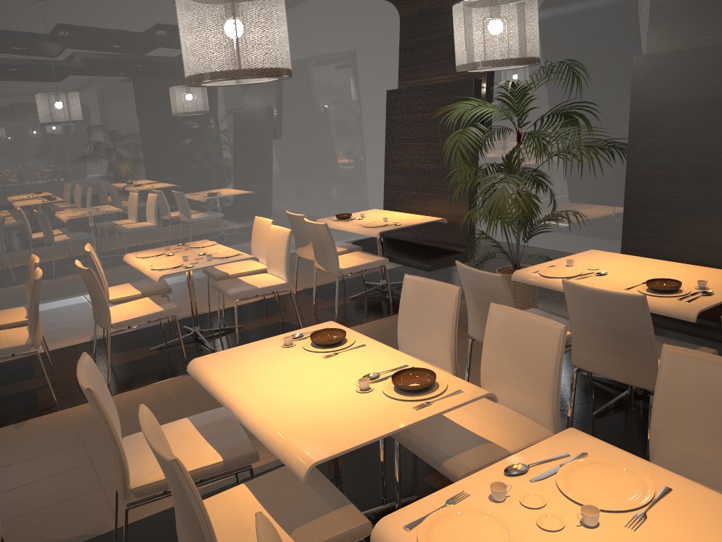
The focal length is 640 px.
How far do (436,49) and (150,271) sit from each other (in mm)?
3567

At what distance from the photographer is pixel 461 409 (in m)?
2.79

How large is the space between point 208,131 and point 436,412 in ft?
19.9

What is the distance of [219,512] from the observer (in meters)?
2.23

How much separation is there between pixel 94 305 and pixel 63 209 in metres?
2.69

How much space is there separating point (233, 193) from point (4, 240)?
250 cm

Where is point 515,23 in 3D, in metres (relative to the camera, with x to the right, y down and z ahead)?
(1.10, -1.75, 4.45)

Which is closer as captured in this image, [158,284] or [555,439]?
[555,439]

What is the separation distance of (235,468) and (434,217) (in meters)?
3.85

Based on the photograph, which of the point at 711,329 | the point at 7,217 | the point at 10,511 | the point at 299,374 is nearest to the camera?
the point at 299,374

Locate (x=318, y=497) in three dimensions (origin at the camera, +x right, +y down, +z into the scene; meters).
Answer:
(-0.14, 0.77, 2.25)

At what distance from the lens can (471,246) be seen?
18.7 ft

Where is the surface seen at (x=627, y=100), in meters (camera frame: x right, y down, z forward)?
(2.52, -1.62, 5.99)

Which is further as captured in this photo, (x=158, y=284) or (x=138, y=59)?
(x=138, y=59)

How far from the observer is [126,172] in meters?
7.09

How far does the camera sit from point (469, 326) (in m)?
3.79

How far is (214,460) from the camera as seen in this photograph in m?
2.55

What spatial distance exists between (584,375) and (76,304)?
5305mm

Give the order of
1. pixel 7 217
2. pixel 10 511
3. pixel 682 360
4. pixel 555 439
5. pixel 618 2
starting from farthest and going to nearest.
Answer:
pixel 7 217, pixel 618 2, pixel 10 511, pixel 682 360, pixel 555 439

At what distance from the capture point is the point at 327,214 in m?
8.55

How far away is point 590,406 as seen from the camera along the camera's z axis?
3713 mm

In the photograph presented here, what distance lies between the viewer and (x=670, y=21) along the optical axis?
4312 mm

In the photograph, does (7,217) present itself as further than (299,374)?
Yes
